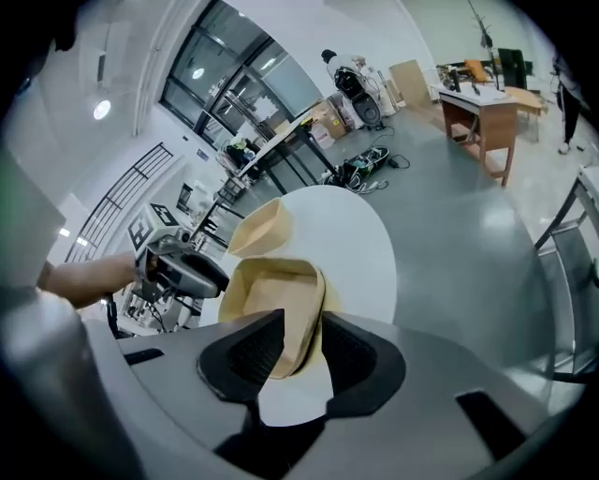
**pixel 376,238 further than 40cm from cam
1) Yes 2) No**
2) No

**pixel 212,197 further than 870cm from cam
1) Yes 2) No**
2) No

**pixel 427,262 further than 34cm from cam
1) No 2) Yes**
2) Yes

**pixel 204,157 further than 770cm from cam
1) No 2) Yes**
1) No

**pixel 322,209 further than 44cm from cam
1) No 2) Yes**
1) No

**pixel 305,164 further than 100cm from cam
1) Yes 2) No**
1) Yes

